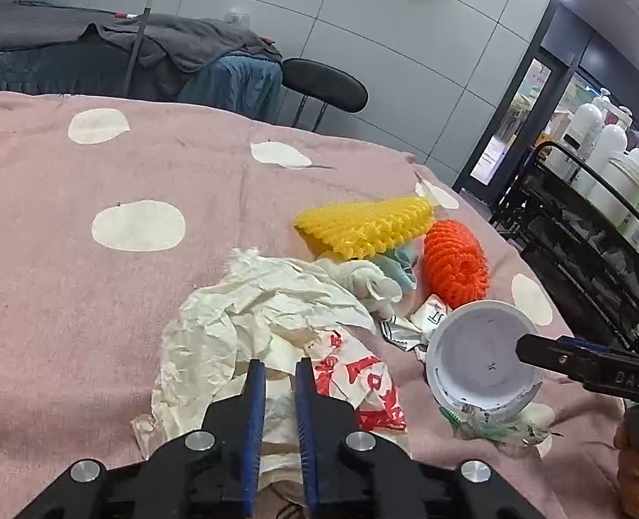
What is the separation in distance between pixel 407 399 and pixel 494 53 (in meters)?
1.327

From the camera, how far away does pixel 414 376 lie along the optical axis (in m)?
0.255

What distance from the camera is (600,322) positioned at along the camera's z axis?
68.8 cm

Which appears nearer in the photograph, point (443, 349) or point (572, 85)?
point (443, 349)

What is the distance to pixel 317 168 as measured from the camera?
1.286 feet

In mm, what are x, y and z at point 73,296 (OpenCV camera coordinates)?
(-137, 20, 175)

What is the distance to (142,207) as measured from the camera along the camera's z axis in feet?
0.848

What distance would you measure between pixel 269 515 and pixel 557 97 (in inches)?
188.83

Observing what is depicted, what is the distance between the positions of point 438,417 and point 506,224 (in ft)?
2.659

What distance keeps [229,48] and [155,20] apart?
22.0 centimetres

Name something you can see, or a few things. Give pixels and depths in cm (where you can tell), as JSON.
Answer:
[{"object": "wire rack", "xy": [596, 233]}, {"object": "pink spotted bedcover", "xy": [37, 294], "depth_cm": 16.6}]

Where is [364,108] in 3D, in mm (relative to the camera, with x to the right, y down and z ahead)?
(175, -562, 1315)

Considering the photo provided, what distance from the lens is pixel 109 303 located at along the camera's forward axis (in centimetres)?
18.2

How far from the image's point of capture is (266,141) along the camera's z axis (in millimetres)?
408

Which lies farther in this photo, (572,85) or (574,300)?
(572,85)

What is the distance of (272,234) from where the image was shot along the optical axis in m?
0.280

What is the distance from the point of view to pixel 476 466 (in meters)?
0.067

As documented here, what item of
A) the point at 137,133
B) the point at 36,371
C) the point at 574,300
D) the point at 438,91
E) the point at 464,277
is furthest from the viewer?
the point at 438,91
